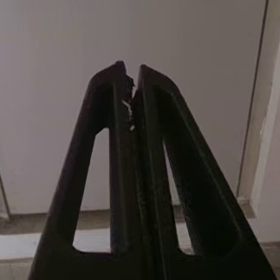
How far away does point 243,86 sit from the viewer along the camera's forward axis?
1.07 metres

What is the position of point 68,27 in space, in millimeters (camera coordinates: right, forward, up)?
(-119, 943, 193)

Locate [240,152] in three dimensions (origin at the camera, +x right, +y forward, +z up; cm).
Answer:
(20.8, 119.5, -2.1)

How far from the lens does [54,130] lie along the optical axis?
1.11 m

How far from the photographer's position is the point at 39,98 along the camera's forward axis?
3.437 ft

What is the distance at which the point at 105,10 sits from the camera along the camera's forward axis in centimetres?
92.8

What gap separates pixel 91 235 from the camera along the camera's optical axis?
1297 mm

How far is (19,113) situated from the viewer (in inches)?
42.04

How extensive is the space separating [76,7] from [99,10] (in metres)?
0.04

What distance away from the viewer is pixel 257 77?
1.06m

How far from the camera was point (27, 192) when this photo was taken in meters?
1.23

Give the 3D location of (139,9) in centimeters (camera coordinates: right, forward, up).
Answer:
(0.1, 93.2, 22.0)

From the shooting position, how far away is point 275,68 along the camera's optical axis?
103.4cm
